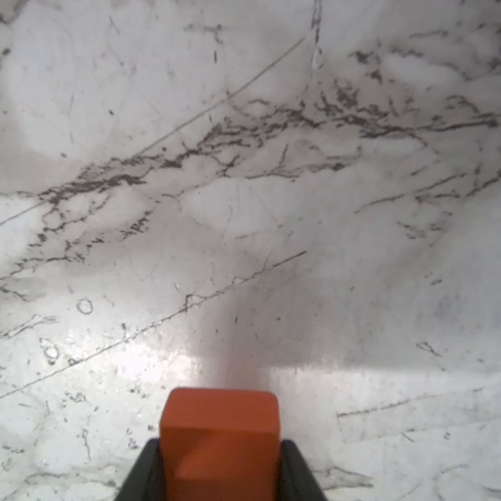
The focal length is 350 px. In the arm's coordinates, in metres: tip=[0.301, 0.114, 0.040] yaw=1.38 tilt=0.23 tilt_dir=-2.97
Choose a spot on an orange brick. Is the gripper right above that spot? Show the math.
Orange brick: pixel (219, 481)
Going straight down, the gripper lands at: (219, 461)
Gap right in the image: about 0.001 m
Gap up in the image: about 0.003 m
Image right, in the arm's axes = (cos(yaw), sin(yaw)) = (cos(1.38), sin(1.38)) = (0.190, 0.982)
Image up, in the arm's axes = (-sin(yaw), cos(yaw)) = (-0.982, 0.190)
Move = gap right * image right + gap up * image up = 0.001 * (0.190, 0.982) + 0.003 * (-0.982, 0.190) = (-0.003, 0.002) m
Goal = tip + move = (0.301, 0.114) + (-0.003, 0.002) = (0.298, 0.116) m
Length of the move = sqrt((-0.003)^2 + 0.002^2) = 0.004 m
Lined up (within 0.02 m)? 0.004 < 0.02, so yes
